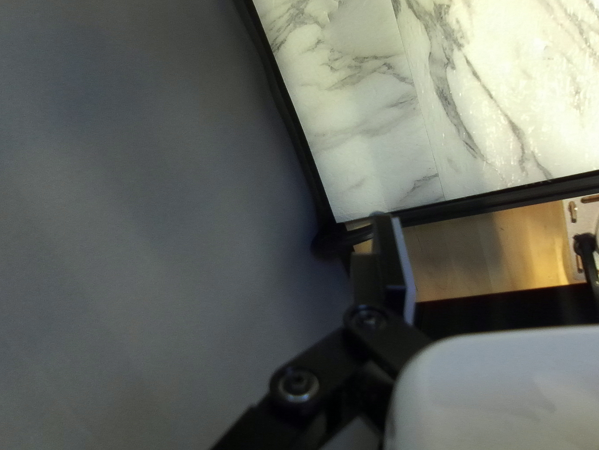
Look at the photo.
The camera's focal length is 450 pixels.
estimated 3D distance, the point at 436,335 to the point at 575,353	62.0 cm.
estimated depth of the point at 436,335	65.1 cm.
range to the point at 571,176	50.9 cm.
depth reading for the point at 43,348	29.2 cm.
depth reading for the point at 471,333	62.2 cm.
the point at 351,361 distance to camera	9.7 cm.
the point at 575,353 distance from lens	6.9 cm.
